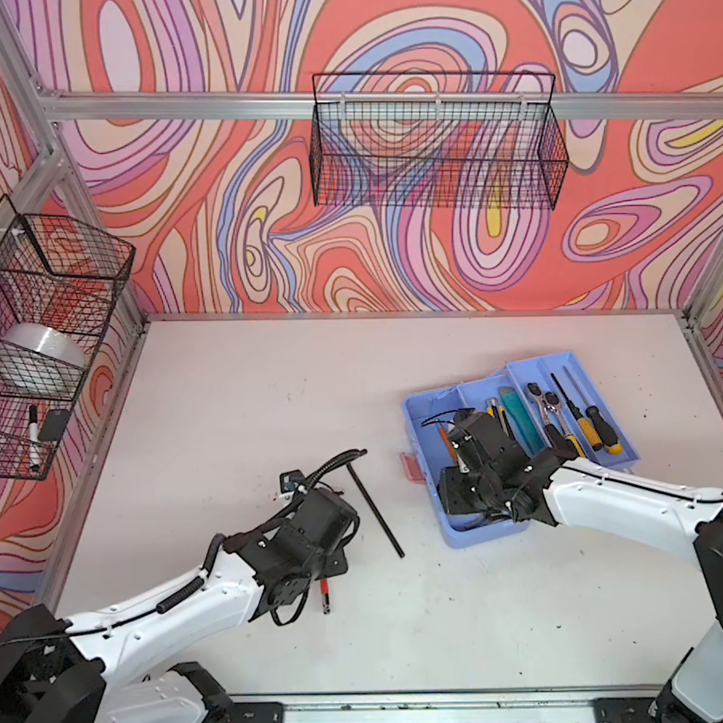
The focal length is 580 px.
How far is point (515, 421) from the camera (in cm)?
97.1
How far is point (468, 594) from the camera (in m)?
0.87
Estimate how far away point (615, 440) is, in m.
0.89
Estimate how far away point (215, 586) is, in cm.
54.9
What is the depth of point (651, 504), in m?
0.54
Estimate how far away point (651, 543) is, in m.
0.55
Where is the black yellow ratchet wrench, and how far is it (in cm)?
(553, 400), 94.9 cm
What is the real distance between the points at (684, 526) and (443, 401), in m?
0.56
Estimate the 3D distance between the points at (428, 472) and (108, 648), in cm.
54.8
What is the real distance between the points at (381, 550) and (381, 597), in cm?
7.7
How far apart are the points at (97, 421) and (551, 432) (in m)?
0.83
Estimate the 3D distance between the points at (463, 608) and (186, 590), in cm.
46.1
